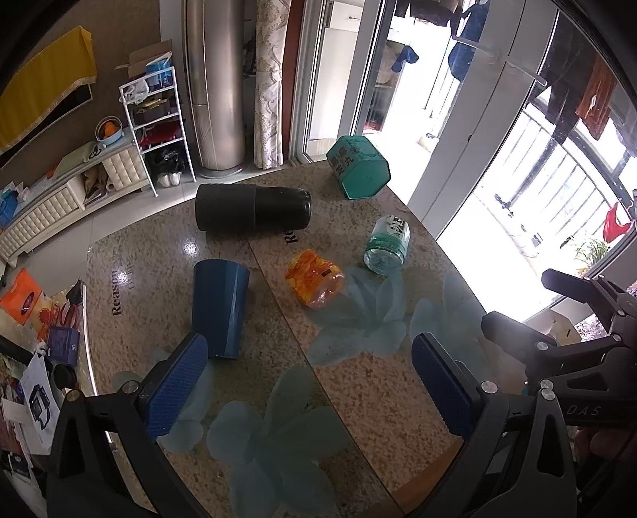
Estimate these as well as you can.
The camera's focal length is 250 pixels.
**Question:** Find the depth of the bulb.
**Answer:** I can't spot any bulb.

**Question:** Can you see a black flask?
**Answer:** yes

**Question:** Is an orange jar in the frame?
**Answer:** yes

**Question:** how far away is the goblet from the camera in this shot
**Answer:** I don't see any goblet in this image.

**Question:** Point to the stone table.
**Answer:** <358, 391>

